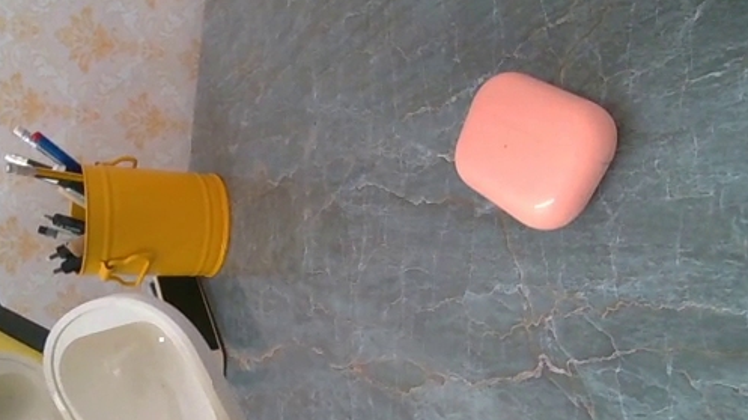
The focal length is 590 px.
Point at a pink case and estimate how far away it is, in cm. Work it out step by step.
Location: (538, 145)
Edge pixels: (503, 207), (562, 89)
Span in pixels = √((562 − 503)² + (207 − 89)²) = 132 px
Physical span ≈ 4.3 cm
Distance = focal length × physical span ÷ span in pixels = 590 × 4.3 ÷ 132 = 19.2 cm
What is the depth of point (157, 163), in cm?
65.4
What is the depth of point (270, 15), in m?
0.422
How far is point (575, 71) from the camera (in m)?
0.205
